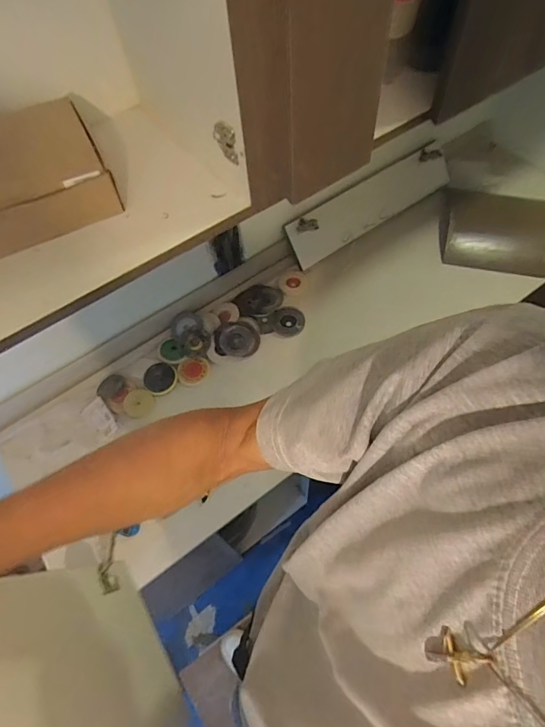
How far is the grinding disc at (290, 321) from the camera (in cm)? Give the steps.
Edge pixels: (272, 321), (305, 321)
Actual size ≈ 10.2 cm
Size in pixels = 305 - 272 = 33 px
Focal length ≈ 420 px
Distance from the camera = focal length × actual size / size in pixels = 420 × 10.2 / 33 = 129.8 cm
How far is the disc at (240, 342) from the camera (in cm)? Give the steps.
Edge pixels: (214, 339), (260, 339)
Actual size ≈ 13.7 cm
Size in pixels = 260 - 214 = 46 px
Distance from the camera = focal length × actual size / size in pixels = 420 × 13.7 / 46 = 125.1 cm
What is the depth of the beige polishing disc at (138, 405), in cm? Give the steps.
Edge pixels: (122, 403), (155, 403)
Actual size ≈ 8.8 cm
Size in pixels = 155 - 122 = 33 px
Distance from the camera = focal length × actual size / size in pixels = 420 × 8.8 / 33 = 112.0 cm
